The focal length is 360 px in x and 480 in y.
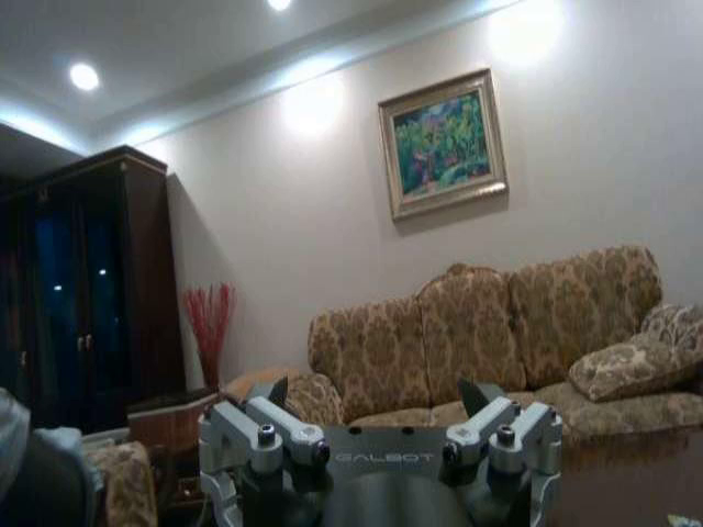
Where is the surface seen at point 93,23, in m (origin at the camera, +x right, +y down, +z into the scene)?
(-1.627, -1.159, 2.226)

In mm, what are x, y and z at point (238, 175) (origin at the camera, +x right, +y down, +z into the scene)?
(-907, -564, 2822)

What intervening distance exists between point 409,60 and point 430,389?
1721 mm

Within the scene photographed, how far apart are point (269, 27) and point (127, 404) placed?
222.9 cm

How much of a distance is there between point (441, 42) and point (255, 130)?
1473 millimetres

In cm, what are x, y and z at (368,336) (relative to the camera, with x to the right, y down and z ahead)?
(9.2, 30.9, 222.9)

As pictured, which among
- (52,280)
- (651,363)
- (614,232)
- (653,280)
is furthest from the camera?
(52,280)

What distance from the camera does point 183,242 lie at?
9.492 feet

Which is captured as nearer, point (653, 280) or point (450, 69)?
point (653, 280)

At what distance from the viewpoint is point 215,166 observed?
287.0 centimetres

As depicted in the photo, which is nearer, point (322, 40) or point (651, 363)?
point (651, 363)

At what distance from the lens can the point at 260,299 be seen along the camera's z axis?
271.8 centimetres

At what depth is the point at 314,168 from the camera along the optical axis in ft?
8.808

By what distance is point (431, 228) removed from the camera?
2.488 meters

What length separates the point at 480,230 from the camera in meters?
2.419

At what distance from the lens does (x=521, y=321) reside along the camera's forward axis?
6.656 ft

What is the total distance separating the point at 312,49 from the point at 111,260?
73.69 inches

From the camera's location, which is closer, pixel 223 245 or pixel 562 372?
pixel 562 372

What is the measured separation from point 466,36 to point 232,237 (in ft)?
6.720

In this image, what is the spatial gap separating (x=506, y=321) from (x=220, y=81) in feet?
8.340

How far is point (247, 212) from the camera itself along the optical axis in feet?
9.145

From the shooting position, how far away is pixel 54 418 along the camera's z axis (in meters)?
2.562

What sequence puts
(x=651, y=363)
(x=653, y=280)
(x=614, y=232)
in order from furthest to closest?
1. (x=614, y=232)
2. (x=653, y=280)
3. (x=651, y=363)
